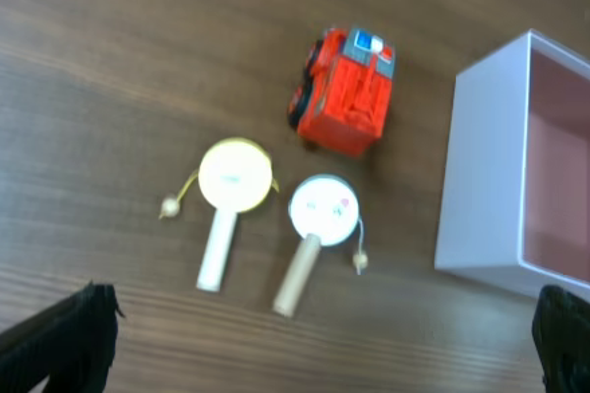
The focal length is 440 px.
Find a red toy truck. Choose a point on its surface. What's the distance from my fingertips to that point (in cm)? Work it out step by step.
Where the fingertips would meet: pixel (323, 306), depth ≈ 9.5 cm
Red toy truck: pixel (341, 102), depth ≈ 29.2 cm
Ahead = object depth - fingertip depth = 29.2 - 9.5 = 19.7 cm
Right of the fingertips ≈ 1.0 cm
Down from the fingertips ≈ -6.7 cm
Straight-line distance = √(ahead² + right² + down²) = √(19.7² + 1.0² + (-6.7)²) = 20.8 cm
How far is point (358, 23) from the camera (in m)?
0.402
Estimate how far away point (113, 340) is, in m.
0.095
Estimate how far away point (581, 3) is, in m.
0.561
